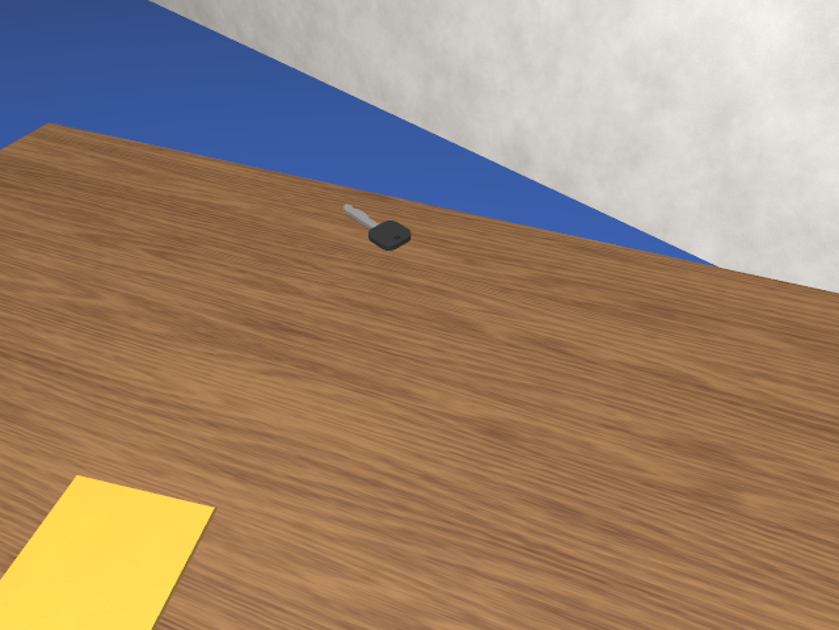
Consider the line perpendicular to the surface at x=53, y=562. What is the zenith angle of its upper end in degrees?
0

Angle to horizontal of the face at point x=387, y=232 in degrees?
1

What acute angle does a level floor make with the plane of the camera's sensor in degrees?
46

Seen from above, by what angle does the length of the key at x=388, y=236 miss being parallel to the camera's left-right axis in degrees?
46

